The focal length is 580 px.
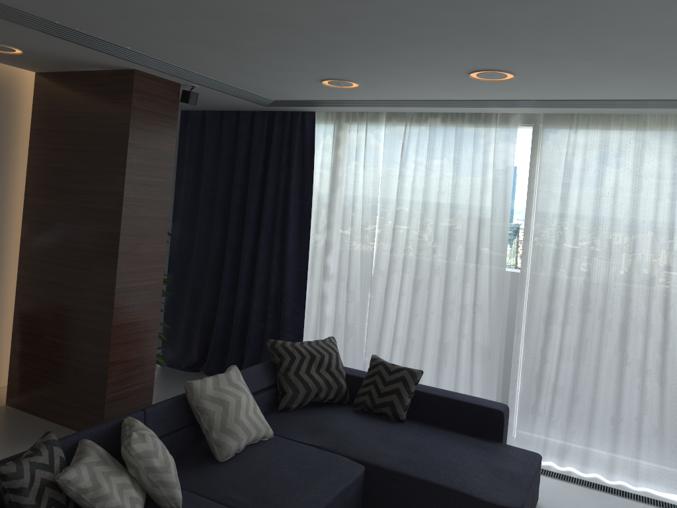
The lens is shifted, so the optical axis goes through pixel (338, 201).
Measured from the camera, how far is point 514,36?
2552mm

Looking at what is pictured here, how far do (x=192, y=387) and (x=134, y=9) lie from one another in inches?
78.4

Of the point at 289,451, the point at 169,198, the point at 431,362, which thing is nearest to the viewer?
the point at 289,451

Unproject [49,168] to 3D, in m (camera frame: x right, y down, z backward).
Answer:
(-2.15, -0.25, -4.35)

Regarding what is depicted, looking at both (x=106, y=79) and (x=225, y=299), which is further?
(x=225, y=299)

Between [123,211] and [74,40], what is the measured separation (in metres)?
1.20

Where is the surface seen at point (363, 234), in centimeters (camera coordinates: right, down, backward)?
(22, 28, -503)

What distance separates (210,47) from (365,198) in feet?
7.22

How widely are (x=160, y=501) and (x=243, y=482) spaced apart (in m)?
0.48

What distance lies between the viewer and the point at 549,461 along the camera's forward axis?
426 centimetres

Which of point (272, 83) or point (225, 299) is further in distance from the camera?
point (225, 299)

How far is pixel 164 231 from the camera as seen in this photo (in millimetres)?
4372

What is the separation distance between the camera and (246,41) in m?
3.02

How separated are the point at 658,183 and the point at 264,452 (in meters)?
3.10

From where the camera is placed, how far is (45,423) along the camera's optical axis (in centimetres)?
420

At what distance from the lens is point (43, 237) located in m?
4.34

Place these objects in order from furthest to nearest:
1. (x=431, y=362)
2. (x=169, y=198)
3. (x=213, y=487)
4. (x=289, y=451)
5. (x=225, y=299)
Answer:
(x=225, y=299), (x=431, y=362), (x=169, y=198), (x=289, y=451), (x=213, y=487)

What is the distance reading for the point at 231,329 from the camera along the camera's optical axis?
5597 millimetres

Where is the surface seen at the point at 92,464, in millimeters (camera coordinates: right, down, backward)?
(-1023, 1091, -2426)

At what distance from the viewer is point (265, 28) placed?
9.04 feet

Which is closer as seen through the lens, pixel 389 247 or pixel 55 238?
pixel 55 238

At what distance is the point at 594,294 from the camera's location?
164 inches

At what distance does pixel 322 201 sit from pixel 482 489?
2.78 m
